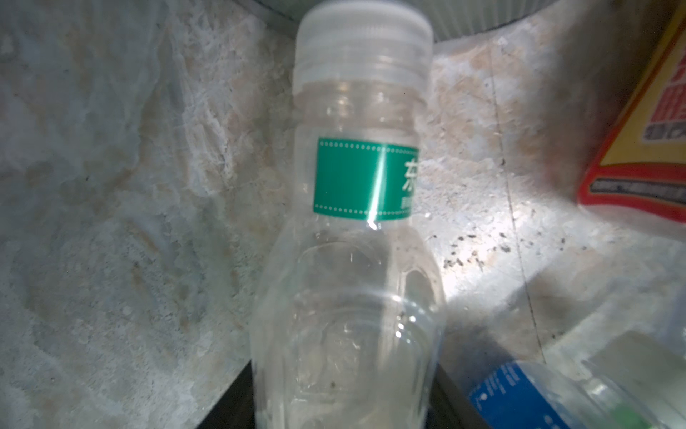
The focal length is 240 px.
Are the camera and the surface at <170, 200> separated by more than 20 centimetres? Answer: No.
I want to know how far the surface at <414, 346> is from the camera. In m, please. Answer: Approximately 0.082 metres.
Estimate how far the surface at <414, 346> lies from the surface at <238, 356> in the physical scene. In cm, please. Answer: Approximately 10.0 centimetres.
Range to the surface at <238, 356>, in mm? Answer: Approximately 132 millimetres.
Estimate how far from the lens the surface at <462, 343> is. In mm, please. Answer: Approximately 125 millimetres.
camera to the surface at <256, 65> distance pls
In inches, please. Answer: Approximately 3.9 inches.
